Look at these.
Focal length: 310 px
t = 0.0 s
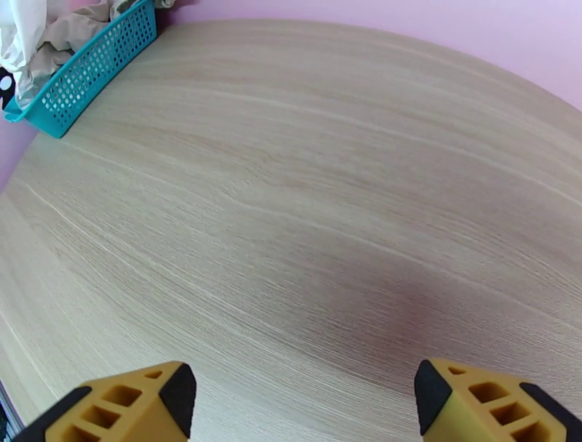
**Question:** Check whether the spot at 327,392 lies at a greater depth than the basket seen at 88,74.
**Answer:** no

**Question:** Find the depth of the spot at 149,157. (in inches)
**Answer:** 11.7 inches

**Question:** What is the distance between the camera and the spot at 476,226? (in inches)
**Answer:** 8.6 inches

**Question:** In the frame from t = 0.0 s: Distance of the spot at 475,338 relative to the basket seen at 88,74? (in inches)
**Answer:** 23.7 inches

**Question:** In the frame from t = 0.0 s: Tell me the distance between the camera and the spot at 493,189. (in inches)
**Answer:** 9.1 inches

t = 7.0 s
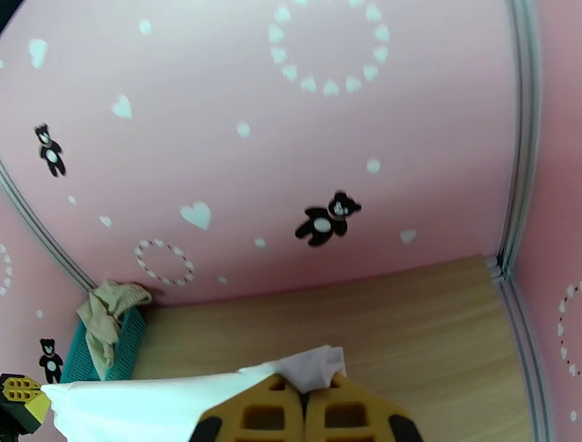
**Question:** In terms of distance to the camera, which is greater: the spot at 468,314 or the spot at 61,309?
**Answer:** the spot at 61,309

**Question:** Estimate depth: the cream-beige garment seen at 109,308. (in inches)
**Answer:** 28.2 inches

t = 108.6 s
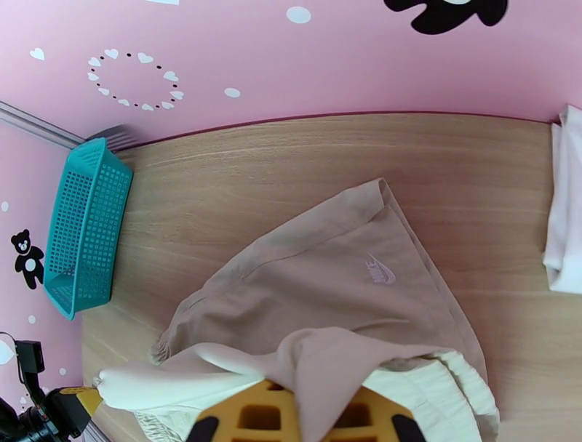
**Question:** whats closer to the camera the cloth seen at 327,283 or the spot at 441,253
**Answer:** the spot at 441,253

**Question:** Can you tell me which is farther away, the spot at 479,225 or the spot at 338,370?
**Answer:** the spot at 479,225

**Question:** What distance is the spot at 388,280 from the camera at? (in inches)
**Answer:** 12.1 inches

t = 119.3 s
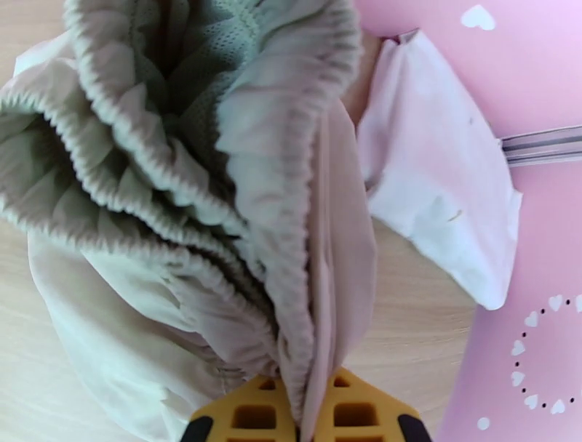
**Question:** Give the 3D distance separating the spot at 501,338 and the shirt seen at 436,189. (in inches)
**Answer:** 11.9 inches

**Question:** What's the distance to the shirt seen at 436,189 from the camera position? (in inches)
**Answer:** 8.6 inches

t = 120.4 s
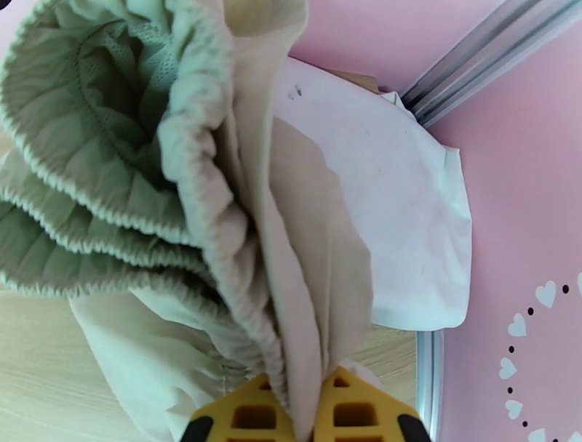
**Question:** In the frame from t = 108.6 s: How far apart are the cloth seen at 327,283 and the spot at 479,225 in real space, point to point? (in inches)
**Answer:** 7.0 inches

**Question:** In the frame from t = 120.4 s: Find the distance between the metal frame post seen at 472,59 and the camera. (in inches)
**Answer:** 8.4 inches

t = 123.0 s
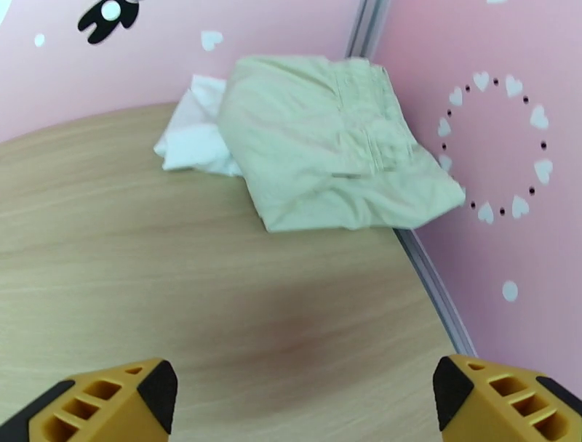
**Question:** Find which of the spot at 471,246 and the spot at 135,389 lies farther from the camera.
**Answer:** the spot at 471,246

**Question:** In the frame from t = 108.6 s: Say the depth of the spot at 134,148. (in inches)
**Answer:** 22.9 inches

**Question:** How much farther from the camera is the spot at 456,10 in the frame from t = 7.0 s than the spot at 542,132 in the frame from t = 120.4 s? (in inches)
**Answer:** 4.7 inches

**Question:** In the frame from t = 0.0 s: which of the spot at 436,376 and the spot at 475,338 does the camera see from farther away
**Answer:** the spot at 475,338

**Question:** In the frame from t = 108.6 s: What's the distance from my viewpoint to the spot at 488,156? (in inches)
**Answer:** 11.1 inches

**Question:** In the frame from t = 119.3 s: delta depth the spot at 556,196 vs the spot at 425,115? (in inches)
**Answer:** 2.9 inches

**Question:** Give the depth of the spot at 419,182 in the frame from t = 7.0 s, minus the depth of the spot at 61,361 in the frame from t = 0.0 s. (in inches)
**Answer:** 12.1 inches

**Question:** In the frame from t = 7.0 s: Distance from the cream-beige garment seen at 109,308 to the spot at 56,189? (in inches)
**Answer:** 14.5 inches

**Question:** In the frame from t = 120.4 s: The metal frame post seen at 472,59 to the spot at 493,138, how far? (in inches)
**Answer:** 3.1 inches

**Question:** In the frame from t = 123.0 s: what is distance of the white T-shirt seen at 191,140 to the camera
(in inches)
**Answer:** 12.5 inches

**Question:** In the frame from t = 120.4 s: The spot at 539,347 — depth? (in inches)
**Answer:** 7.3 inches

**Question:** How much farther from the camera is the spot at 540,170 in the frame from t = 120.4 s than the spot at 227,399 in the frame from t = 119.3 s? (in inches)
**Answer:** 4.8 inches

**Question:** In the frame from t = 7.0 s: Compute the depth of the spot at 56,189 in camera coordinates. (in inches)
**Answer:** 22.1 inches

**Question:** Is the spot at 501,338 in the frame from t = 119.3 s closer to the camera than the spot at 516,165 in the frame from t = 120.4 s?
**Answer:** no

